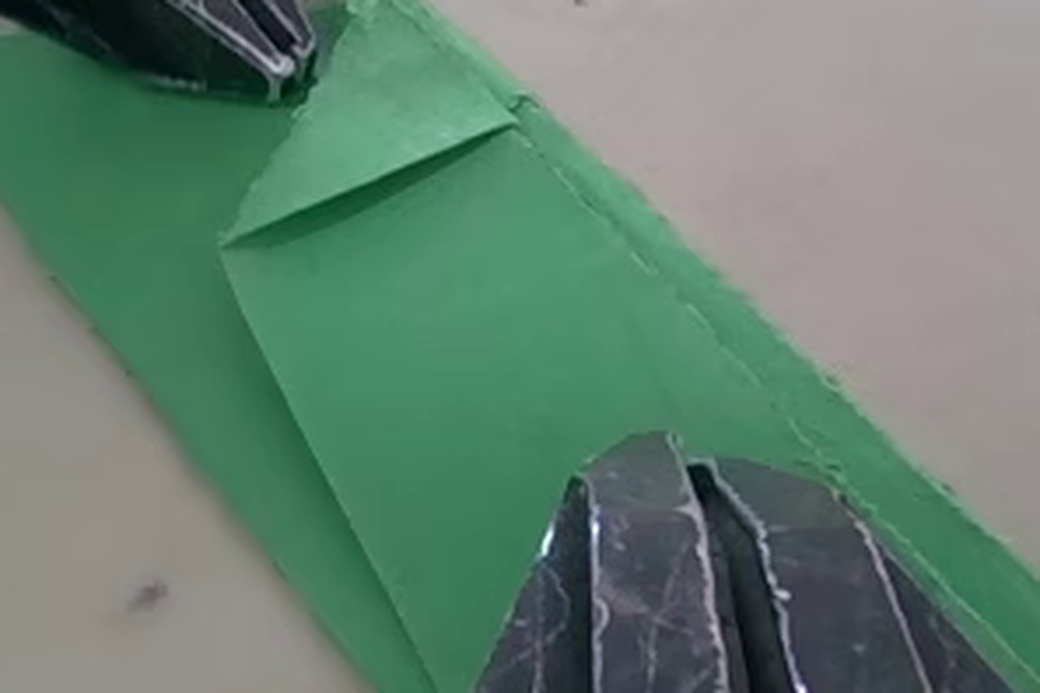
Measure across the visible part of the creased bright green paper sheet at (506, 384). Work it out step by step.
True span ≈ 4.5 cm
Opposite edges: (305, 598), (660, 221)
Span in the image = √((660 - 305)² + (598 - 221)²) = 518 px
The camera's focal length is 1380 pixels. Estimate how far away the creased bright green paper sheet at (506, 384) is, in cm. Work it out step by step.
Depth = focal length × true span / span in the image = 1380 × 4.5 / 518 = 12.0 cm
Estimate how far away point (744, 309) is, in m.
0.117
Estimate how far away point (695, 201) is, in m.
0.124
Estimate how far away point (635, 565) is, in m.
0.079
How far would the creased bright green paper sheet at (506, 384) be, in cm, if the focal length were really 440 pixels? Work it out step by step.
Depth = focal length × true span / span in the image = 440 × 4.5 / 518 = 3.8 cm
